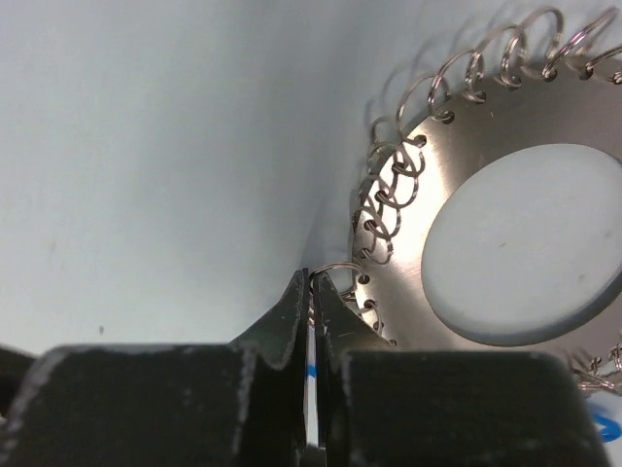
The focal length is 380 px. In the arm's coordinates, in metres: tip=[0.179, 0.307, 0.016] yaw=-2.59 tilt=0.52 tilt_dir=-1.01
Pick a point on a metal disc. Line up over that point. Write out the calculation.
Metal disc: at (573, 111)
Going straight down, the gripper lands at: (312, 272)
Gap right in the image ≈ 0.093 m
Gap up in the image ≈ 0.063 m
Image right, in the arm's axes = (cos(yaw), sin(yaw)) = (cos(-2.59), sin(-2.59)) = (-0.852, -0.524)
Image up, in the arm's axes = (-sin(yaw), cos(yaw)) = (0.524, -0.852)
Move = gap right × image right + gap up × image up = 0.093 × (-0.852, -0.524) + 0.063 × (0.524, -0.852) = (-0.046, -0.102) m
Target = tip + move = (0.179, 0.307) + (-0.046, -0.102) = (0.133, 0.205) m
Distance to move = √((-0.046)² + (-0.102)²) = 0.112 m
Lined up already (within 0.02 m)? 0.112 ≥ 0.02, so no
